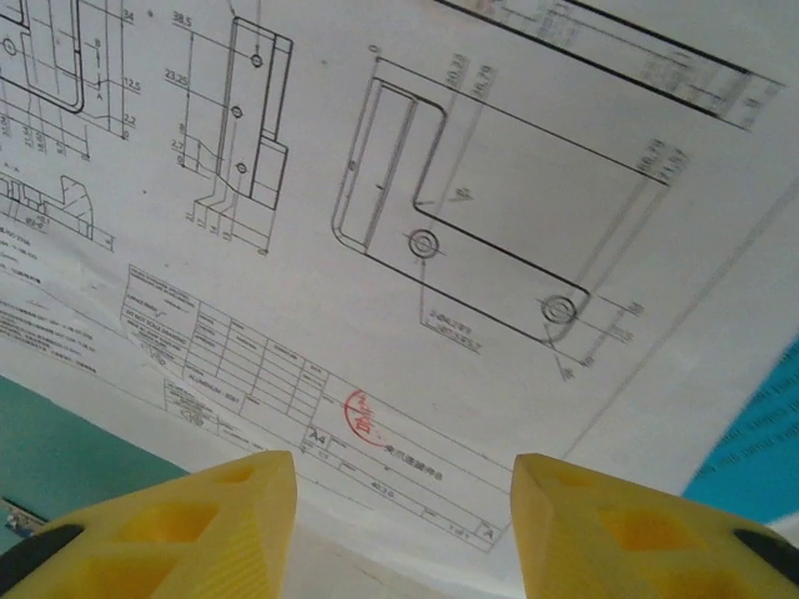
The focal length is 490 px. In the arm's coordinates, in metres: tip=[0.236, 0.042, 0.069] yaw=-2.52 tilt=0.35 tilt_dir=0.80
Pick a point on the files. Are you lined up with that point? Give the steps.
Files: at (411, 151)
Where the gripper would land: (471, 323)
Offset right in the image ≈ -0.018 m
Offset up in the image ≈ 0.046 m
Image right, in the arm's axes = (cos(yaw), sin(yaw)) = (cos(-2.52), sin(-2.52)) = (-0.813, -0.582)
Image up, in the arm's axes = (-sin(yaw), cos(yaw)) = (0.582, -0.813)
Move = offset right × image right + offset up × image up = -0.018 × (-0.813, -0.582) + 0.046 × (0.582, -0.813) = (0.041, -0.027) m
Target = tip + move = (0.236, 0.042) + (0.041, -0.027) = (0.277, 0.015) m
Length of the move = √(0.041² + (-0.027)²) = 0.049 m
Lined up (within 0.02 m)? 0.049 ≥ 0.02, so no
